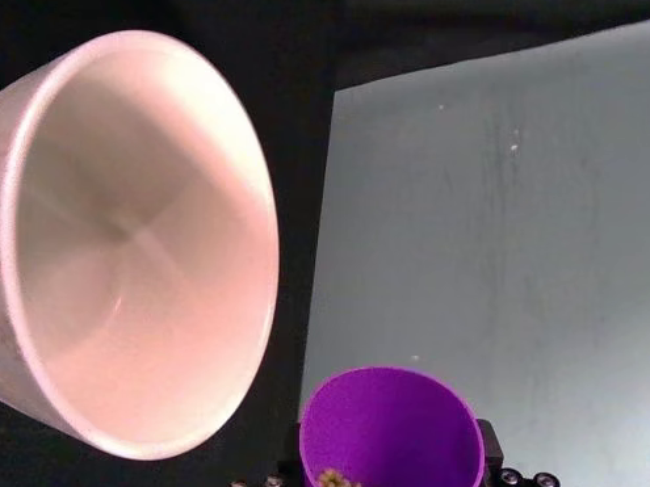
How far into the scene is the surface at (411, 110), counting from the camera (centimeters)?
about 85.8 centimeters
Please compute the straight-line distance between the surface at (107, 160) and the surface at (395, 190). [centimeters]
about 63.8 centimeters
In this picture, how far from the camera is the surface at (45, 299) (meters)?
about 0.197 meters
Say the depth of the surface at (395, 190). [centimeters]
about 81.4 centimeters
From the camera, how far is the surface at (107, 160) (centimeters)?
about 20.9 centimeters
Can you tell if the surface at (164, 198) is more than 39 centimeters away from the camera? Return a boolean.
false
